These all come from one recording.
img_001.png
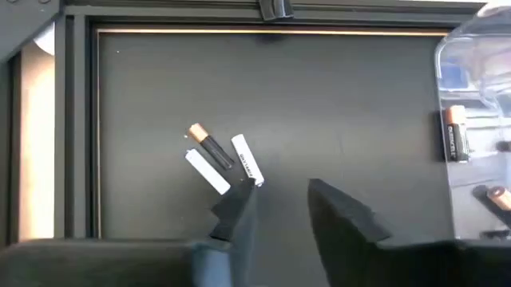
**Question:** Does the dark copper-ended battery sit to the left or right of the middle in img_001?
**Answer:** right

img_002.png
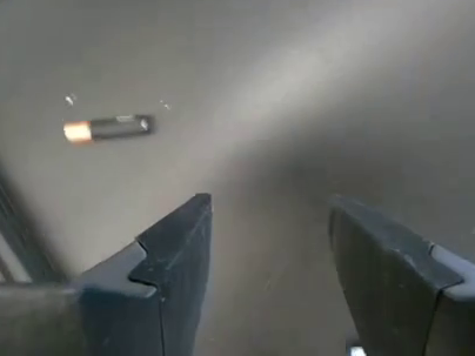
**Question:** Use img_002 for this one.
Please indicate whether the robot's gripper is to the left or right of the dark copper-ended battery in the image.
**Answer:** right

